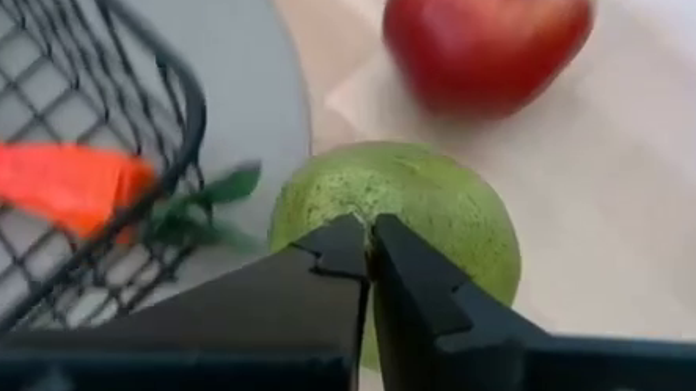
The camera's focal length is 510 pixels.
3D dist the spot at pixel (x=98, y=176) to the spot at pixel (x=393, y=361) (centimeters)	17.2
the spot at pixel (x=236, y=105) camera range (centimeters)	25.0
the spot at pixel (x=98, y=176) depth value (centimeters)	20.4
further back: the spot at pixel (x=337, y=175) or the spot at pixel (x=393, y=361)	spot at pixel (x=337, y=175)
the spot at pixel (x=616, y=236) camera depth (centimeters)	22.9
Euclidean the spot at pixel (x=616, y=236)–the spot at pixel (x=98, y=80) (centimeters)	26.3
